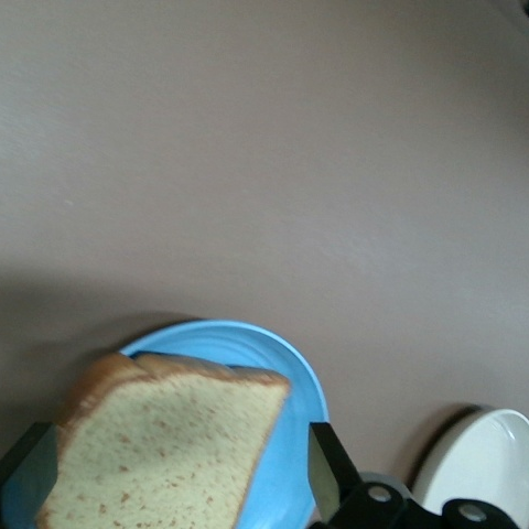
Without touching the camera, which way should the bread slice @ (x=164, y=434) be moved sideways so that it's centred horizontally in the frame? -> right
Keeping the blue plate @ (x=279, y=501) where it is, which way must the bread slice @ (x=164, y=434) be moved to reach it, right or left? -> right
